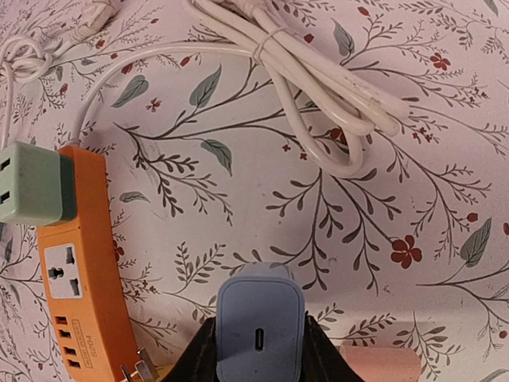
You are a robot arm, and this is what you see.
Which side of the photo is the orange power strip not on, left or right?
right
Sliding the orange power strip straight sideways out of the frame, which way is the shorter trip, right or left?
left
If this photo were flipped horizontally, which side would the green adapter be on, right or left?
right
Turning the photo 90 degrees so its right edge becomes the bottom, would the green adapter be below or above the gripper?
above
